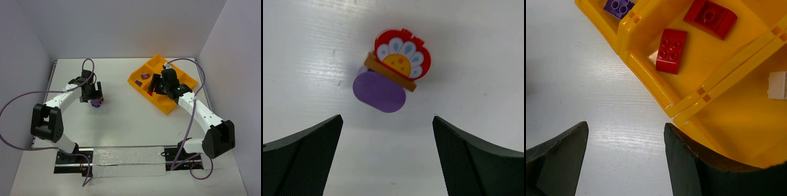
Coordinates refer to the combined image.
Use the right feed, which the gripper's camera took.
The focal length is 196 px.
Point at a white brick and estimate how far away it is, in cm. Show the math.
Position in the image: (778, 85)
Endpoints: (777, 72), (777, 98)
Size in pixels = 98 − 72 = 26 px
Actual size ≈ 3.1 cm
Depth = focal length × actual size / size in pixels = 196 × 3.1 / 26 = 23.4 cm
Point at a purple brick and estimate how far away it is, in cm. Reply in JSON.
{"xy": [619, 4], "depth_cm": 29.0}
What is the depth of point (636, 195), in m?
0.330
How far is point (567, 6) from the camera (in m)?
0.350
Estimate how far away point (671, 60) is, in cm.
27.1
